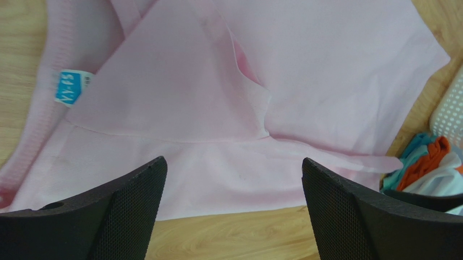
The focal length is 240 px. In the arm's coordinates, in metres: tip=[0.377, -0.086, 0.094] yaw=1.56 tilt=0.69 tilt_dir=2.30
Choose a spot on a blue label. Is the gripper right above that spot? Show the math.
Blue label: at (69, 87)
Where the gripper would land: (186, 119)
Gap right in the image ~ -0.080 m
Gap up in the image ~ 0.041 m
Image right, in the arm's axes = (cos(yaw), sin(yaw)) = (cos(1.56), sin(1.56)) = (0.011, 1.000)
Image up, in the arm's axes = (-sin(yaw), cos(yaw)) = (-1.000, 0.011)
Move = gap right * image right + gap up * image up = -0.080 * (0.011, 1.000) + 0.041 * (-1.000, 0.011) = (-0.042, -0.080) m
Target = tip + move = (0.377, -0.086) + (-0.042, -0.080) = (0.335, -0.166) m
Length of the move = sqrt((-0.042)**2 + (-0.080)**2) = 0.090 m
Lined up (within 0.02 m)? 0.090 >= 0.02, so no
